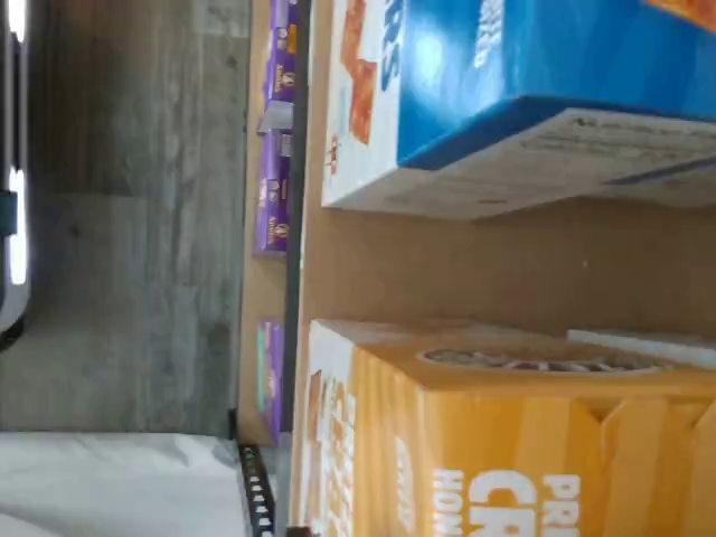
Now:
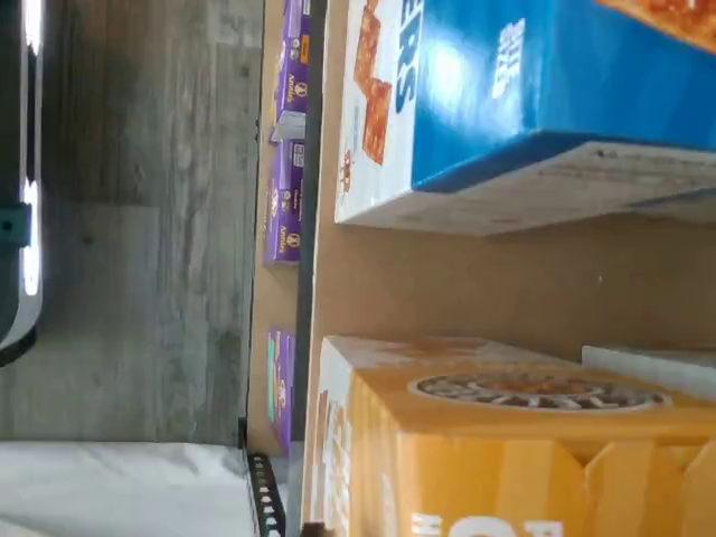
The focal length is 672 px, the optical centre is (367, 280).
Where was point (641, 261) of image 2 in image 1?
[626, 244]
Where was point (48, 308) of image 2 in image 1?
[36, 300]
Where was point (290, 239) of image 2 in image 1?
[278, 230]
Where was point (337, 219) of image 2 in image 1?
[324, 203]
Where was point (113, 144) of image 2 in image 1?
[100, 135]
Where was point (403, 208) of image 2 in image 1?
[390, 188]
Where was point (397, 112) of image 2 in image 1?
[383, 90]
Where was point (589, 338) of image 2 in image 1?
[573, 323]
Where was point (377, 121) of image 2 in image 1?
[363, 101]
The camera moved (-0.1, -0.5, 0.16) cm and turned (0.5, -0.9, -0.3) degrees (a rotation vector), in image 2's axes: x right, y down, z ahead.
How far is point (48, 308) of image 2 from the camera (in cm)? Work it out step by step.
In image 1: (36, 300)
Lens distortion: small
Without the rotation = (36, 300) rotated by (-0.5, 0.9, 0.3) degrees = (49, 304)
Disparity in y = 304 − 308 = -4 px, too small to triangulate
Estimated depth ≈ 98.1 cm
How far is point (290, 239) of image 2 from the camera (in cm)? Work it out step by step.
In image 1: (278, 230)
Lens distortion: small
Without the rotation = (278, 230) rotated by (-0.5, 0.9, 0.3) degrees = (289, 236)
Disparity in y = 236 − 239 = -3 px, too small to triangulate
Estimated depth ≈ 77.3 cm
